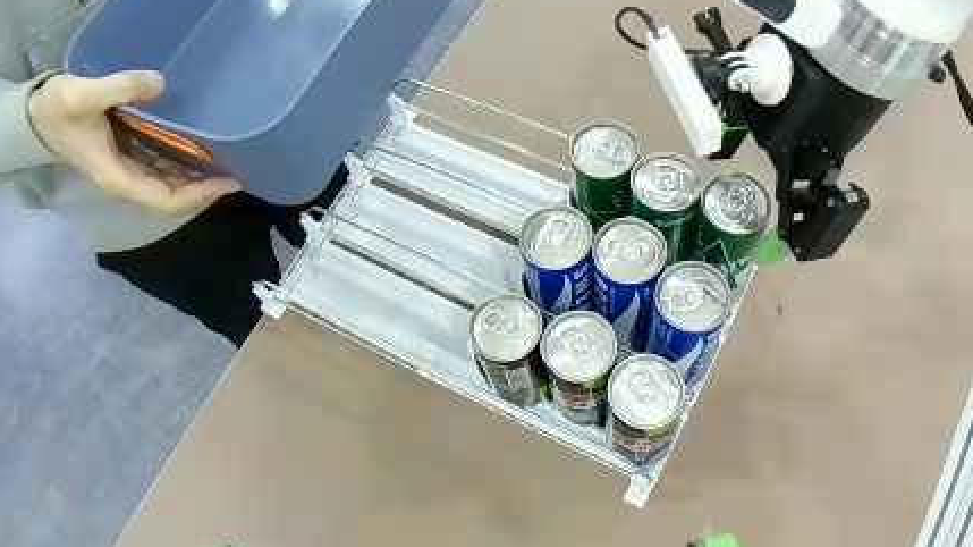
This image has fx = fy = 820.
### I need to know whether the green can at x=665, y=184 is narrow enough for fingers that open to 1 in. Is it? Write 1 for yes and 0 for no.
0

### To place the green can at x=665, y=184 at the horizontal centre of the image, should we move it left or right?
left

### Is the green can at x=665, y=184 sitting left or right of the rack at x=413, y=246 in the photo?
right

